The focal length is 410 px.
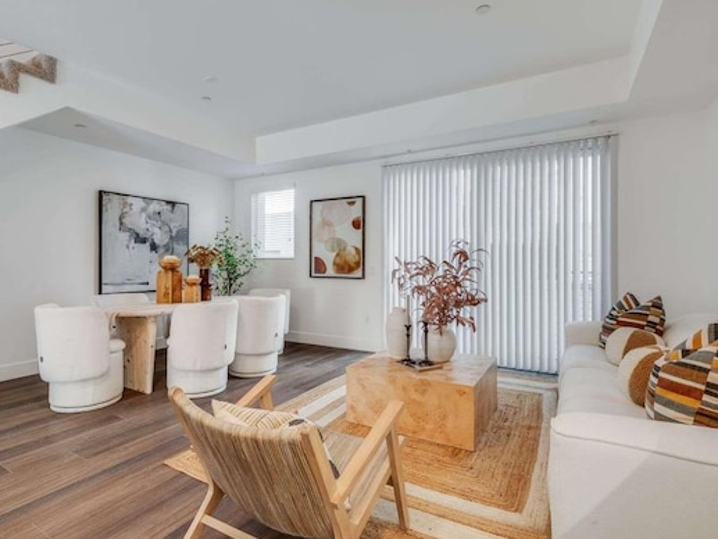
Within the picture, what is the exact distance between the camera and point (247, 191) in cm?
628

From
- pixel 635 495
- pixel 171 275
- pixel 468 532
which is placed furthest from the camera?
pixel 171 275

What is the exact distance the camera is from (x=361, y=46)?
3.19m

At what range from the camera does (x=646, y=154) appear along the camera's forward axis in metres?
3.96

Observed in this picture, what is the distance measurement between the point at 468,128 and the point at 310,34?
1859mm

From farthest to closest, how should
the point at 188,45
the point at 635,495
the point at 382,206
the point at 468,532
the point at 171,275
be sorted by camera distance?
1. the point at 382,206
2. the point at 171,275
3. the point at 188,45
4. the point at 468,532
5. the point at 635,495

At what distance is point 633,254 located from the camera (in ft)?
13.2

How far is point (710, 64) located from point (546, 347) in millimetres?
2644

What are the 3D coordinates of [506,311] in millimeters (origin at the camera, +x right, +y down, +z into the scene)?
(1563, 451, 4523)

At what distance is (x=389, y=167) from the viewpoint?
5.18m

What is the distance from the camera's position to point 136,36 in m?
2.96

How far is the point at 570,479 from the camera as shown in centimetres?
128

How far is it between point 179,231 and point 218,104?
195cm

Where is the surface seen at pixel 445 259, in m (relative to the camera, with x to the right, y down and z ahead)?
(0.98, -0.12, 4.84)

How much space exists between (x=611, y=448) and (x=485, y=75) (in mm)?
3429

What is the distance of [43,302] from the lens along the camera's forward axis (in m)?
4.09

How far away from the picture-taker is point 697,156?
3759 mm

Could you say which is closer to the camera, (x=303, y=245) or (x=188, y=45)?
(x=188, y=45)

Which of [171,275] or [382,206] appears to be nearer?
[171,275]

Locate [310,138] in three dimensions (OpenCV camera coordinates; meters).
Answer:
(-0.62, -1.63, 5.06)

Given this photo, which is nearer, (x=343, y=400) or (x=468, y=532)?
(x=468, y=532)

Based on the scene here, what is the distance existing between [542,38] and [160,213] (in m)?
4.56

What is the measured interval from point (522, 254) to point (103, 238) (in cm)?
467
